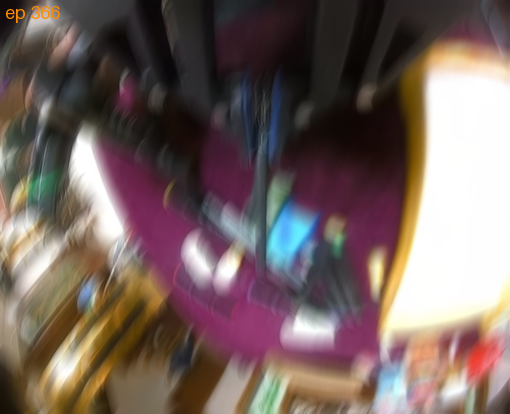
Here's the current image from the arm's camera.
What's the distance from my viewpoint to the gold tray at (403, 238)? Approx. 13.6 cm.
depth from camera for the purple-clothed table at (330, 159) Approx. 16.3 cm.
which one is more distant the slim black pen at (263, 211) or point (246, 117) The slim black pen at (263, 211).
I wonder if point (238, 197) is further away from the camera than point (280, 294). No.
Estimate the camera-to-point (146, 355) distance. Approx. 238.2 cm.
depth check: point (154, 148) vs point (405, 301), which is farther Point (405, 301).
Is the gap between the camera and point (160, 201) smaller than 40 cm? Yes.
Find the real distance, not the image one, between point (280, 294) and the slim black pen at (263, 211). Approx. 20.1 cm.
